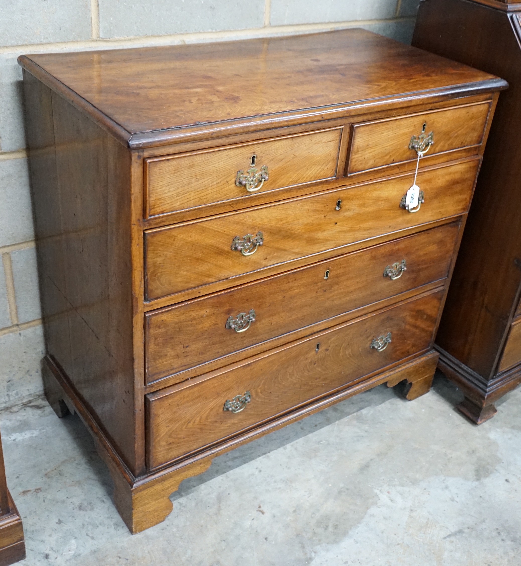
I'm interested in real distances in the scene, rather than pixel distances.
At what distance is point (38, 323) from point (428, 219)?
1266 mm

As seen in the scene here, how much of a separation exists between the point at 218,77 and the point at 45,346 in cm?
107

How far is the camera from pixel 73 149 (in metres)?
1.51

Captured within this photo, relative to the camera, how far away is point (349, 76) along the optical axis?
1.71 metres

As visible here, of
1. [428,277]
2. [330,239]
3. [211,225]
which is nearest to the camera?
[211,225]

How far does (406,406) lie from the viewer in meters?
2.32

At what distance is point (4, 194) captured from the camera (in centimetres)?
183

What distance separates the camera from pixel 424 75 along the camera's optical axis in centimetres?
175

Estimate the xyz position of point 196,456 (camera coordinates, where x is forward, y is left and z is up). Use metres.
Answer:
(1.78, 0.18, -0.48)

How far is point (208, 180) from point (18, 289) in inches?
35.6

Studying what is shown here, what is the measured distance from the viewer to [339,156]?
159 cm

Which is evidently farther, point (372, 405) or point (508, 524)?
point (372, 405)

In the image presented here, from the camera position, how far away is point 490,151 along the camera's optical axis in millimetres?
1997

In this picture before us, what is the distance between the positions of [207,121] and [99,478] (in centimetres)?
116

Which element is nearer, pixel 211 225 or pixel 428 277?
pixel 211 225

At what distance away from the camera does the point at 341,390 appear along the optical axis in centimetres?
208

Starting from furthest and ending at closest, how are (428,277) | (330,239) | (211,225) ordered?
(428,277) > (330,239) > (211,225)

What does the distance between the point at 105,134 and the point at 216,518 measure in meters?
1.12

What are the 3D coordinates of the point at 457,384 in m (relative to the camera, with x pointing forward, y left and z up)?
(2.31, -0.71, -0.36)

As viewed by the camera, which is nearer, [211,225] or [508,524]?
[211,225]

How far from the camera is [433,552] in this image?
1.80 meters

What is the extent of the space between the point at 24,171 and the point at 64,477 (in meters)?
0.91

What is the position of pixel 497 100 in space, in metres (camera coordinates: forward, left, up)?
(1.89, -0.70, 0.54)
